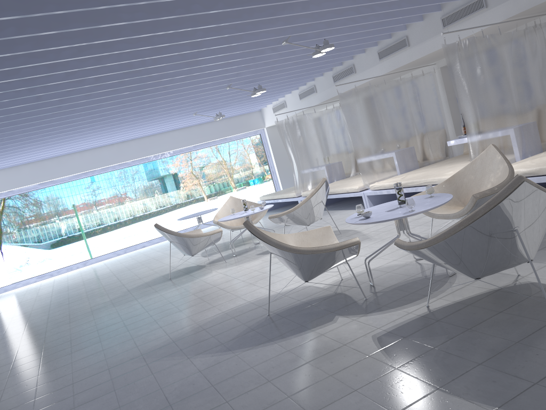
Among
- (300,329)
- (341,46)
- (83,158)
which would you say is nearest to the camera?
(300,329)

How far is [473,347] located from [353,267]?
205 centimetres

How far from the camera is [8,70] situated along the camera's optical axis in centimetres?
422

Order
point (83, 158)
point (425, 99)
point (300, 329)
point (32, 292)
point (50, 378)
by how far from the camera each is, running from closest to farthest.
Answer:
1. point (300, 329)
2. point (50, 378)
3. point (425, 99)
4. point (32, 292)
5. point (83, 158)

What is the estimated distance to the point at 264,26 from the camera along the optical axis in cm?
485

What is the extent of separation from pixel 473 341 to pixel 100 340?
3.23m

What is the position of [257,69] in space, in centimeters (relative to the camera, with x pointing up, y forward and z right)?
(204, 709, -23)

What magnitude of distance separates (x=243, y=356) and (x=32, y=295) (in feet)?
21.8

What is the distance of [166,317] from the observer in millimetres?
4428

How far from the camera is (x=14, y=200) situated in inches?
447

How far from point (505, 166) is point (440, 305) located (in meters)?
1.70

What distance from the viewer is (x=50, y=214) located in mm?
11661

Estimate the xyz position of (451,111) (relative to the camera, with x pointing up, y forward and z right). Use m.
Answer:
(1.57, 7.94, 3.00)

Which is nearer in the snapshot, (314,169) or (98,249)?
(314,169)

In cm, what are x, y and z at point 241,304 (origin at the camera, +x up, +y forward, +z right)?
(-87, 416, -27)

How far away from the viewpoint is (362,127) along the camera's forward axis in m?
7.32

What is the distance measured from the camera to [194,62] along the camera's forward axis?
18.4 feet

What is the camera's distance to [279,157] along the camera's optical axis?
12.2 meters

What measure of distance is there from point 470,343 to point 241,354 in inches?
55.0

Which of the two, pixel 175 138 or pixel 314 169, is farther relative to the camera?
pixel 175 138

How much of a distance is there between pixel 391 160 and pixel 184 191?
6997 mm

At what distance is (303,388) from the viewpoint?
2382mm
